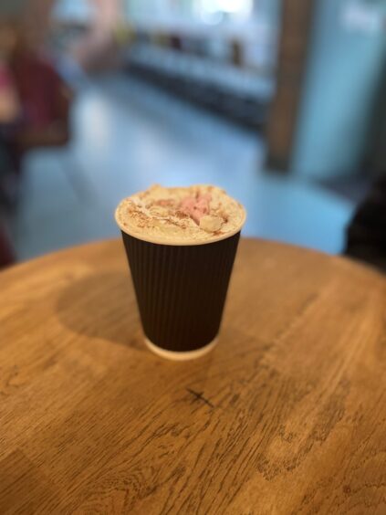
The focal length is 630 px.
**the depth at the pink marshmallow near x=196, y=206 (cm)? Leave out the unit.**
45.0

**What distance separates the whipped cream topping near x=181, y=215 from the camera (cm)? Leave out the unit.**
44.0

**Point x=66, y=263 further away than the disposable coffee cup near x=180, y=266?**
Yep

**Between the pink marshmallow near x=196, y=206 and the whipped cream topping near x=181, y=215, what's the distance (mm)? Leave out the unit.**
16

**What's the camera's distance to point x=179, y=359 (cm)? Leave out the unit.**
47.3

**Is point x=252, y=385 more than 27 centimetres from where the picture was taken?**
Yep

